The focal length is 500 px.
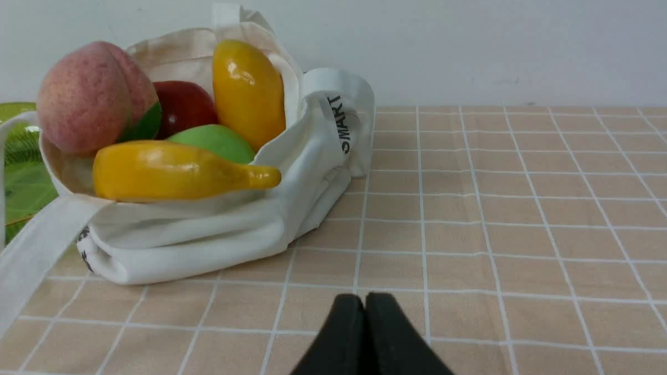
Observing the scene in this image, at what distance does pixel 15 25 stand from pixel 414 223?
19.62 inches

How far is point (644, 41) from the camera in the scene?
0.53 metres

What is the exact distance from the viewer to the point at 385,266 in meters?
0.37

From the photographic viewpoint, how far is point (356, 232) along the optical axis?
40.4 centimetres

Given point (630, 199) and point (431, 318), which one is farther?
point (630, 199)

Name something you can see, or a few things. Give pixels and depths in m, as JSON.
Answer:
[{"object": "red apple", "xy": [184, 107], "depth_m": 0.404}, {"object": "bag", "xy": [215, 236], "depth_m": 0.346}]

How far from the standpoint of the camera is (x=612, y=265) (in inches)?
14.33

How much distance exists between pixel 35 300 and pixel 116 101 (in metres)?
0.15

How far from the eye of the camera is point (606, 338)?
310mm

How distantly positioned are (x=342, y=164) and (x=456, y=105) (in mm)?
235

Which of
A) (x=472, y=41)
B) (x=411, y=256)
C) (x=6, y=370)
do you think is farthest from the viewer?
(x=472, y=41)

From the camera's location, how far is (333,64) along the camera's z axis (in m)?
0.57

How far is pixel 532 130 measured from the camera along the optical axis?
53.9 cm

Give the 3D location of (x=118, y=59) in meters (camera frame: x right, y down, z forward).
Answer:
(-0.151, -0.090, 0.357)

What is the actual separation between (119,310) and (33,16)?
0.40m

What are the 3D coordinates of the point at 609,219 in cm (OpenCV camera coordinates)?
(22.4, 2.6, 40.9)

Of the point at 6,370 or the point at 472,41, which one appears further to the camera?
the point at 472,41

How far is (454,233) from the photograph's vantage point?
400 millimetres
